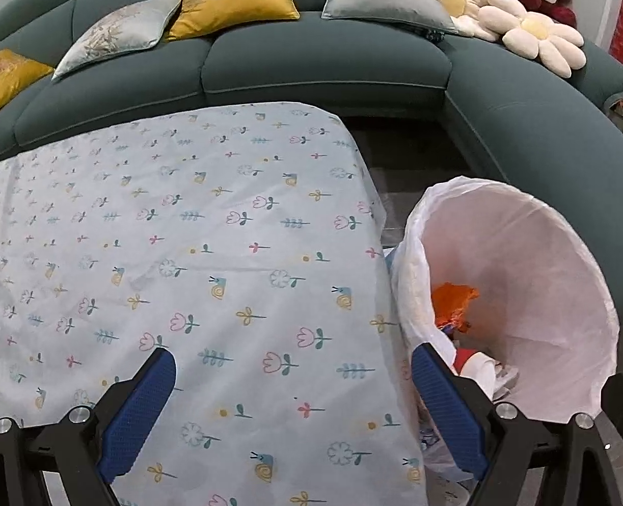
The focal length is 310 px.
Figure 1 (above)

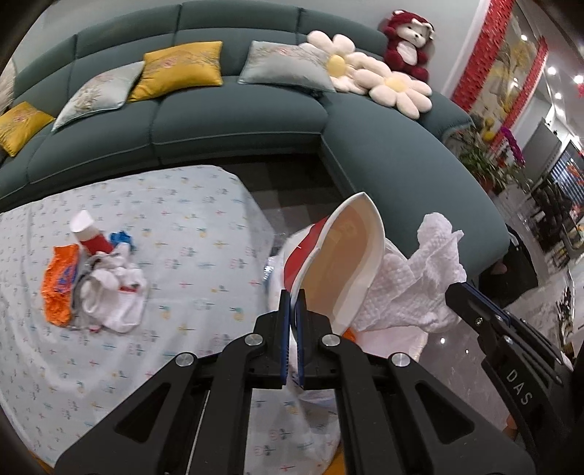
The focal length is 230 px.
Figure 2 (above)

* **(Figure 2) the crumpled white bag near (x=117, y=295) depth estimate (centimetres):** 22
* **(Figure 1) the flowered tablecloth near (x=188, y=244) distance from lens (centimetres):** 26
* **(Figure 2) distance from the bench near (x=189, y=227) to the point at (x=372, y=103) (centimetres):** 112
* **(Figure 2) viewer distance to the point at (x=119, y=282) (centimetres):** 22
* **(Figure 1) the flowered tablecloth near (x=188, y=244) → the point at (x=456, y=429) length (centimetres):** 25
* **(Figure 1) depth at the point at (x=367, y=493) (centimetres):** 15
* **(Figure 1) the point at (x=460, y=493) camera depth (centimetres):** 23
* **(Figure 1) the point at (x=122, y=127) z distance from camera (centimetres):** 39
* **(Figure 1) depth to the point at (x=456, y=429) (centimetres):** 8
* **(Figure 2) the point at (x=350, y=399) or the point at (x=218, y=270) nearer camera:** point at (x=350, y=399)
